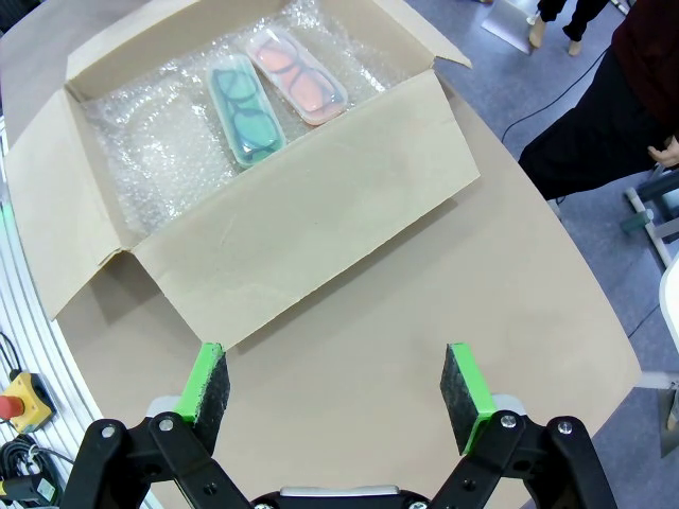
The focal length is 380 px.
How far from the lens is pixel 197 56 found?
449mm

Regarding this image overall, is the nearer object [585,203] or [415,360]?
[415,360]

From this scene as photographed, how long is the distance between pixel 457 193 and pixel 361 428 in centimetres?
29.1

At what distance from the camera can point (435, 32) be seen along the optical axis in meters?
0.386

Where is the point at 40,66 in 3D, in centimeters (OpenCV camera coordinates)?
(-53.9, -35.3, 46.5)

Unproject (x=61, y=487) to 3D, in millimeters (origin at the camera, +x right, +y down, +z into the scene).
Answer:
(-485, 391, 446)

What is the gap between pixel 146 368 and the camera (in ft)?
1.244

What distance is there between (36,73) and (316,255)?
62.3 centimetres

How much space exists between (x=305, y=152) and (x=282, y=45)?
0.780 feet

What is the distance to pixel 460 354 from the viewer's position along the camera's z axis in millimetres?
126

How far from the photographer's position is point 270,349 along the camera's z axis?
15.42 inches

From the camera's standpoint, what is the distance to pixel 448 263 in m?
0.420

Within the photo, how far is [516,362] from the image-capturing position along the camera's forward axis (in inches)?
15.72

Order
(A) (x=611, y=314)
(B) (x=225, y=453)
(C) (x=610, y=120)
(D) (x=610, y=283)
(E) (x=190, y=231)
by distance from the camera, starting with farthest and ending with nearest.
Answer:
1. (D) (x=610, y=283)
2. (C) (x=610, y=120)
3. (A) (x=611, y=314)
4. (B) (x=225, y=453)
5. (E) (x=190, y=231)

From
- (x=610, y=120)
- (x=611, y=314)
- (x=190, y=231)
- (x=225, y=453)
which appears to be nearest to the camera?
(x=190, y=231)

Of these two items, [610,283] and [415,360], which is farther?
[610,283]

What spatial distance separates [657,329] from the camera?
4.083ft

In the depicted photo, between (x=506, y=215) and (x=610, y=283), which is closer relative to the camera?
(x=506, y=215)

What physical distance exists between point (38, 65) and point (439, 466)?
0.884 metres

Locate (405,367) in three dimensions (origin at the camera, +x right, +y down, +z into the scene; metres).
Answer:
(0.070, 0.113, 0.394)

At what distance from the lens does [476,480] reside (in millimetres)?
71

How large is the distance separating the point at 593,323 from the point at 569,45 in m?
1.913

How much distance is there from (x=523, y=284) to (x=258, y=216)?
31.0 centimetres
